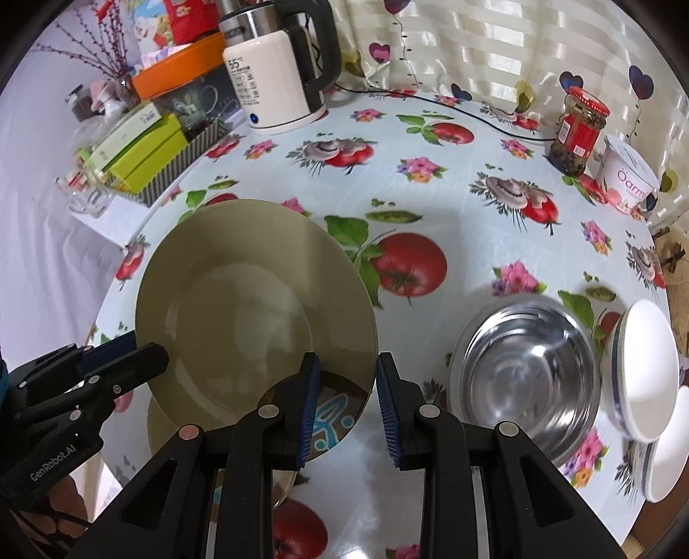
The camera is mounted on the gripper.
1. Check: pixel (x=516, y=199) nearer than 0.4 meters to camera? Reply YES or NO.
YES
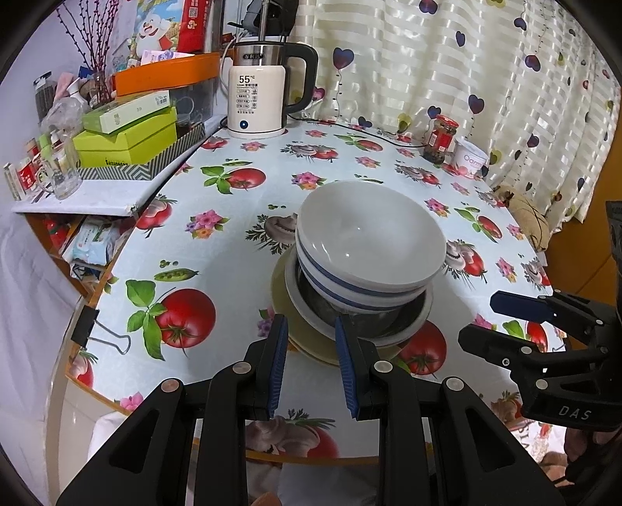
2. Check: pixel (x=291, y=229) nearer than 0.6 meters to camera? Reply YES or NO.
YES
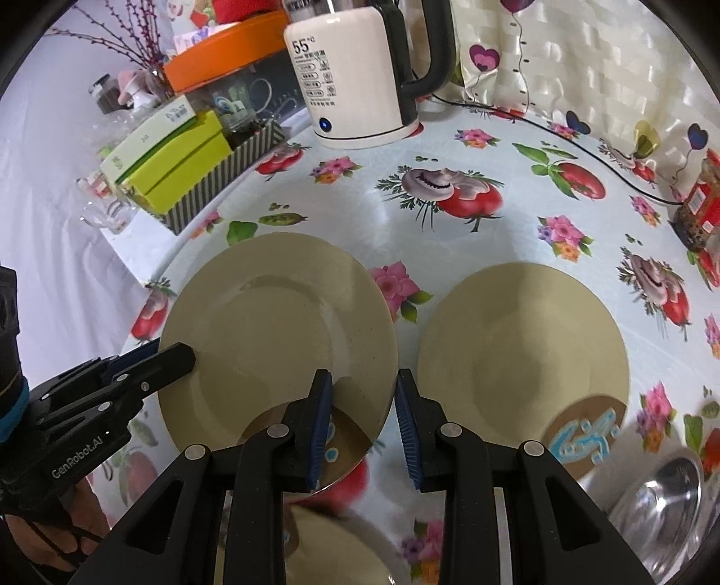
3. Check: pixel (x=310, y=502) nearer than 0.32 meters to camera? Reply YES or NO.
YES
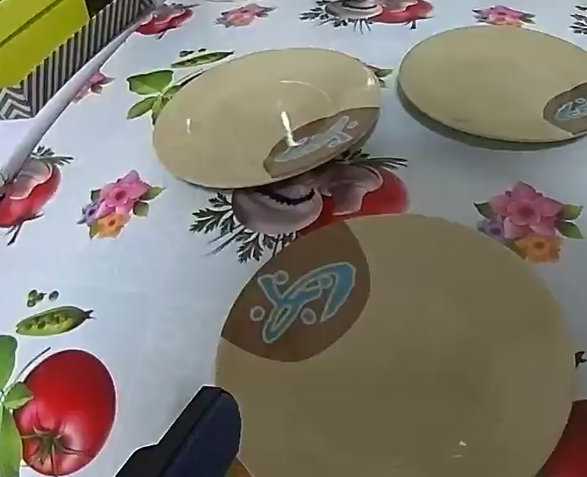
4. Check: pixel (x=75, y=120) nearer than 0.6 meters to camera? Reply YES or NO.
YES
